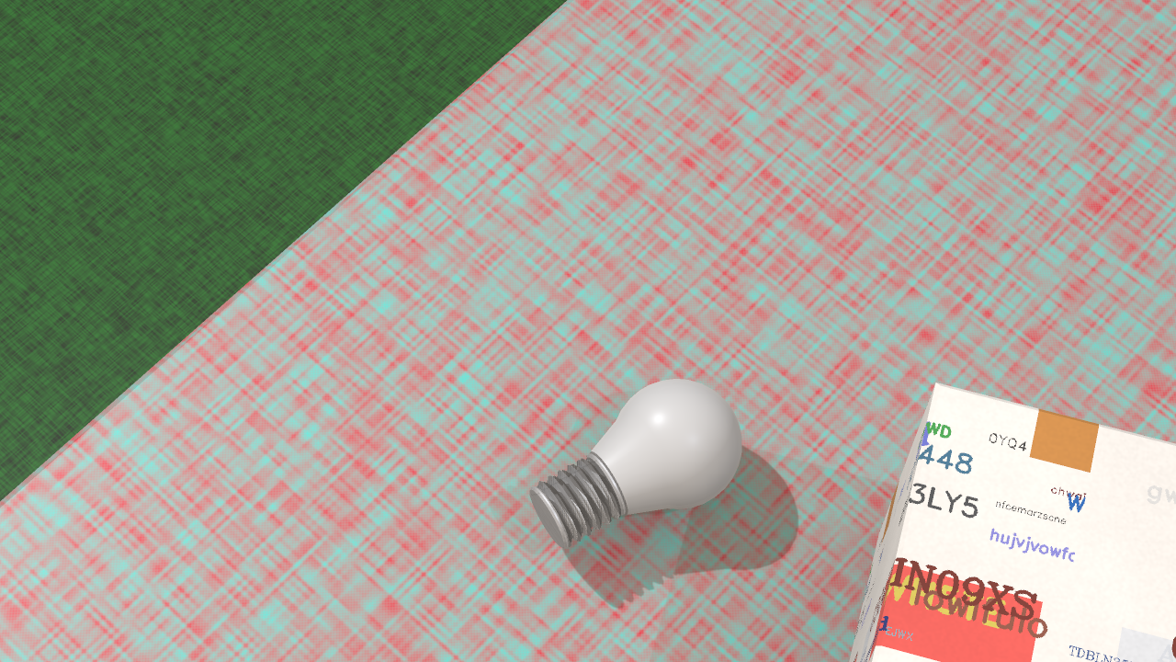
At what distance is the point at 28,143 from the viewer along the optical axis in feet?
4.613

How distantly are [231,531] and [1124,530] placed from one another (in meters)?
0.174

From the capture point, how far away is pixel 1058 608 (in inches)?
13.52

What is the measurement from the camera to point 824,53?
476 millimetres

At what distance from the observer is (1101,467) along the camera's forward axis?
355mm

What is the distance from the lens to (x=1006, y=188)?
46.1 cm

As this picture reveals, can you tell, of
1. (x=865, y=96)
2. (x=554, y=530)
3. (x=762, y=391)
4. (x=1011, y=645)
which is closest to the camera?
(x=1011, y=645)

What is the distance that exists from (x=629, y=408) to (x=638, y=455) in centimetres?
1.1

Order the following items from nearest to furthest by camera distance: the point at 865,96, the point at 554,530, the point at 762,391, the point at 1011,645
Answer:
the point at 1011,645 → the point at 554,530 → the point at 762,391 → the point at 865,96

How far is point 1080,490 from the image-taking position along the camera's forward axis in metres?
0.353

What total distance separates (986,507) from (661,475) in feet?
0.252

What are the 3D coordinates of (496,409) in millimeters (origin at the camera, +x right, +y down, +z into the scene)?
(-19, 16, 436)

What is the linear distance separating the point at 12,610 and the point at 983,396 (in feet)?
0.626

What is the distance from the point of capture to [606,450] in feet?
1.349

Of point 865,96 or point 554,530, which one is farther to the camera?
point 865,96

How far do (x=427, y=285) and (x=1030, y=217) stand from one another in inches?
5.08

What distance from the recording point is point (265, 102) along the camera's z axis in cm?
142.3

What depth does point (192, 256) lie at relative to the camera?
4.496ft

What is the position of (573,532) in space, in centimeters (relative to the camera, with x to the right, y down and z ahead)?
(-0.3, 3.9, 41.0)

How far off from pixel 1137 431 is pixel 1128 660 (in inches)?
4.12

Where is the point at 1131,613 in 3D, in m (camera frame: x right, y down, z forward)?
(0.087, 0.045, 0.343)
